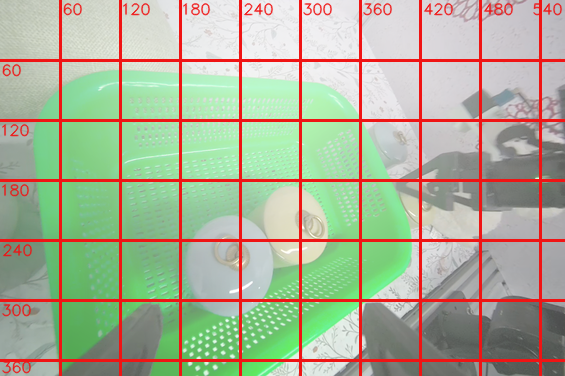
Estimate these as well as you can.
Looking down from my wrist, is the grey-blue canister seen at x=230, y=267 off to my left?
yes
